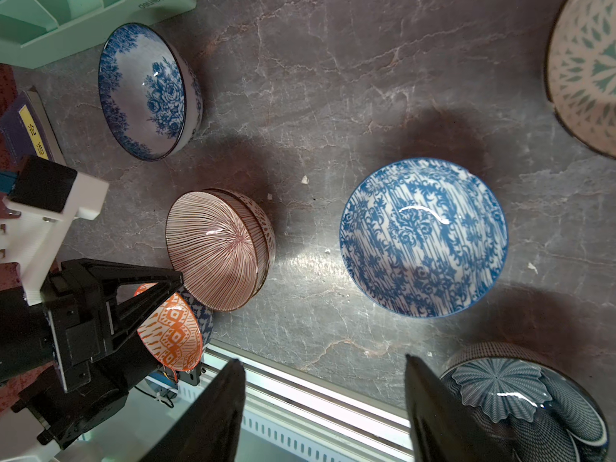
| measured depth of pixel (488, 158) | 20.6cm |
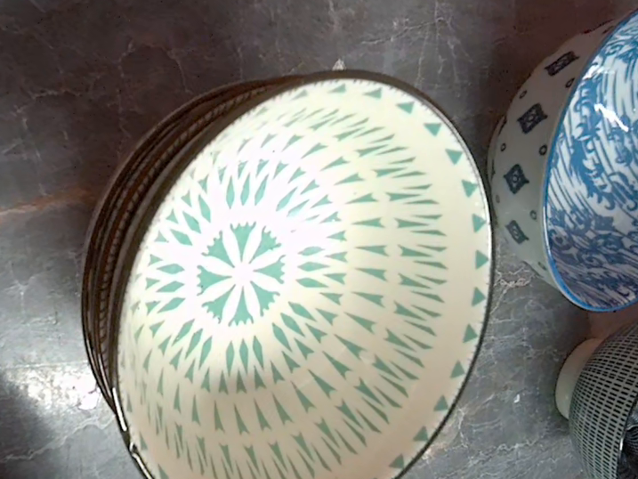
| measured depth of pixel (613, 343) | 35.4cm |
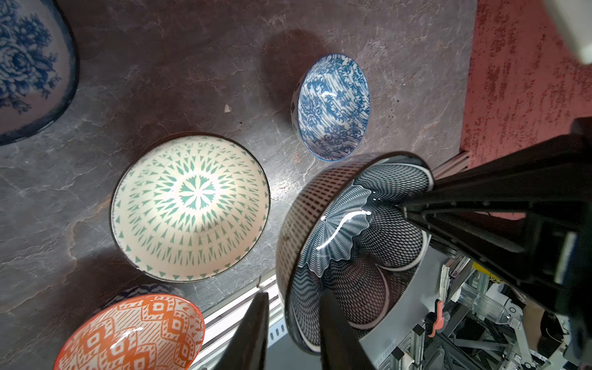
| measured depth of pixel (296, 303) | 11.4cm |
